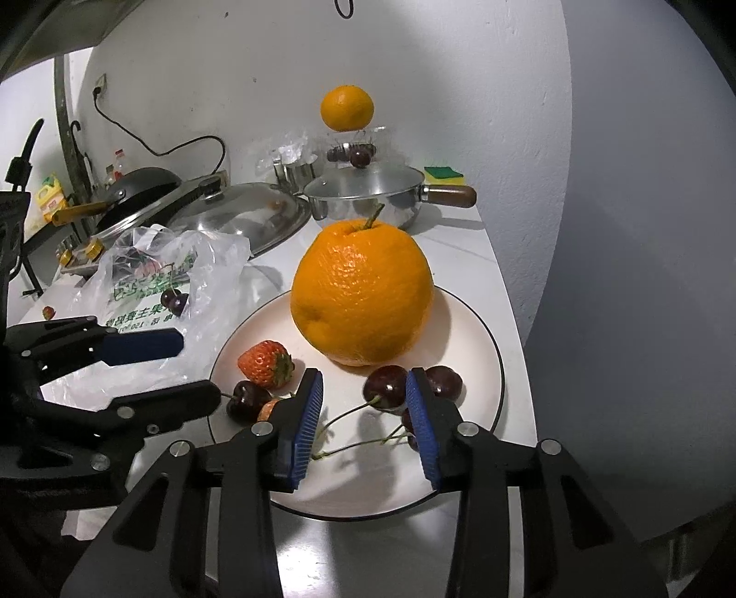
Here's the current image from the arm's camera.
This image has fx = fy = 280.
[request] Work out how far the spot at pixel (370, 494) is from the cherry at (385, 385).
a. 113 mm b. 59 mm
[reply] b. 59 mm
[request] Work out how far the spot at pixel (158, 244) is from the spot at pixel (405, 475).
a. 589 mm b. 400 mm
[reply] b. 400 mm
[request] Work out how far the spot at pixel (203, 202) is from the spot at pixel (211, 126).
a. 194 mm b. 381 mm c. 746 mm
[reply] b. 381 mm
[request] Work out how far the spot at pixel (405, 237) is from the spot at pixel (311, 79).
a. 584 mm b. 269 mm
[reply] a. 584 mm
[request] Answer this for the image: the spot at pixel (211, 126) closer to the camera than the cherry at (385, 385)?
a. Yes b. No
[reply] b. No
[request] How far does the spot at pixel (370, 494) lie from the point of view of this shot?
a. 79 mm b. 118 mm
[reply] b. 118 mm
